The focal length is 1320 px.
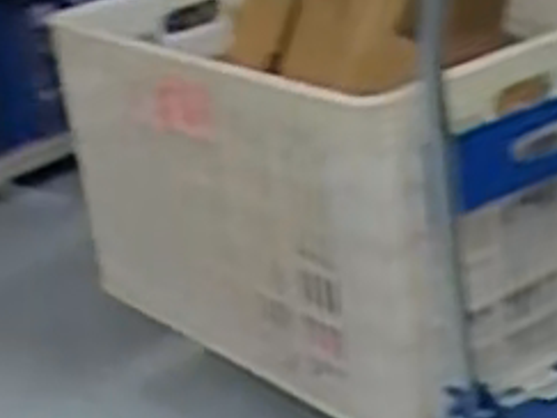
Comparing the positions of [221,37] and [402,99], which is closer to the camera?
[402,99]

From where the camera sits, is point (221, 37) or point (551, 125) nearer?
point (551, 125)

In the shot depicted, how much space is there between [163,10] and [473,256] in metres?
0.731

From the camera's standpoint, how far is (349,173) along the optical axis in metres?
1.394

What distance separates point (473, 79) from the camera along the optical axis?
140.1 cm

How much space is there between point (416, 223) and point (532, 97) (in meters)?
0.235

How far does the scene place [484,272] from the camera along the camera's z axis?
57.33 inches

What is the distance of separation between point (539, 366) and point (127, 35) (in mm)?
665

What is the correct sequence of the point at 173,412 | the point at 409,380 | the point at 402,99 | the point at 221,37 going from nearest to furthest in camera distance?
the point at 402,99, the point at 409,380, the point at 173,412, the point at 221,37

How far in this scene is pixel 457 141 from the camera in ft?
4.555

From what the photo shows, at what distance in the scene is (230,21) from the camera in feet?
6.567

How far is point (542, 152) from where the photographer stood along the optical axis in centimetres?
145.9

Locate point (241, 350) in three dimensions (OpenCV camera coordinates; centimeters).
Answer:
(-4.8, 18.5, 171.7)

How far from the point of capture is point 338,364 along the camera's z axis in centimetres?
153.3

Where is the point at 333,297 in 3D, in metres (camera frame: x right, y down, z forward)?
(0.063, 0.101, 1.497)

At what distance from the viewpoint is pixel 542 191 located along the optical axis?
58.45 inches

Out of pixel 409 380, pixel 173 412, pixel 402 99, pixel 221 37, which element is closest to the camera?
pixel 402 99

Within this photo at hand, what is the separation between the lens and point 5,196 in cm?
264.6

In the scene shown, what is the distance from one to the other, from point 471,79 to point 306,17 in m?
0.449

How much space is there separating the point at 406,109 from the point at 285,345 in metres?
0.476

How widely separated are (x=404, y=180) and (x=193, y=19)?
764 mm

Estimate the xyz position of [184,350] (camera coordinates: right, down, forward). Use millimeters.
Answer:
(-132, 198, 1840)

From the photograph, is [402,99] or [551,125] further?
[551,125]
